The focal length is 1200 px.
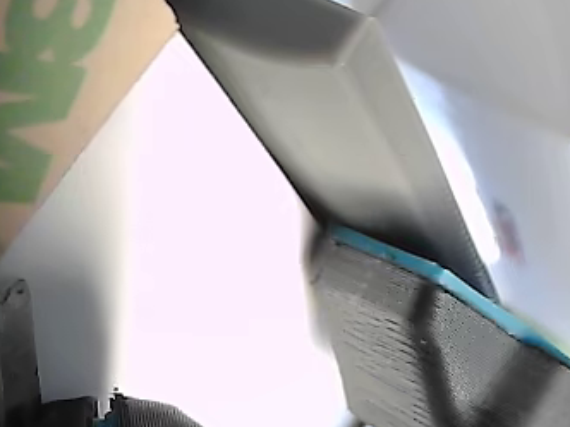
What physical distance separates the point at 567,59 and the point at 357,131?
205mm

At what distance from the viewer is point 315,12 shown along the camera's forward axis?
111 mm

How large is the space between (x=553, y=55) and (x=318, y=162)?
0.196 metres

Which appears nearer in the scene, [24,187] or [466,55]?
[24,187]

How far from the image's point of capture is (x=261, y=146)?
0.133 meters

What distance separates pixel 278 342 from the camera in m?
0.158

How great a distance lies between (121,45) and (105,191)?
0.63 inches

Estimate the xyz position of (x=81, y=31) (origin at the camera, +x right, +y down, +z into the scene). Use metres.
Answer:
(-0.018, -0.016, 0.101)

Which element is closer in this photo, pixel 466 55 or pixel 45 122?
pixel 45 122

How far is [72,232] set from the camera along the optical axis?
4.50 inches

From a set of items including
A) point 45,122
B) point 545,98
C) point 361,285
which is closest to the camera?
point 45,122

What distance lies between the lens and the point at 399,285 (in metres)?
0.133

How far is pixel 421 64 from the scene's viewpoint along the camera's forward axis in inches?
12.71

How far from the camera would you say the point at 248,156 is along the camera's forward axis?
132 mm

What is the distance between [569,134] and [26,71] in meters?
0.227

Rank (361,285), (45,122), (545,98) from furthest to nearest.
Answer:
1. (545,98)
2. (361,285)
3. (45,122)

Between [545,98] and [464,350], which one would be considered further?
[545,98]

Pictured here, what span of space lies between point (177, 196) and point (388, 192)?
0.081 feet

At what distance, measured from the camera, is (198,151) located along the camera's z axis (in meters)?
0.124

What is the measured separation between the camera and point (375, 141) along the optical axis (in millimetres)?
122

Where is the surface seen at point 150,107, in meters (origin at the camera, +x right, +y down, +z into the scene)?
(-0.013, -0.010, 0.115)

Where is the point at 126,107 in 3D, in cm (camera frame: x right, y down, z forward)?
(-1.5, -1.0, 11.2)

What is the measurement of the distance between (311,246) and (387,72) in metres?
0.042
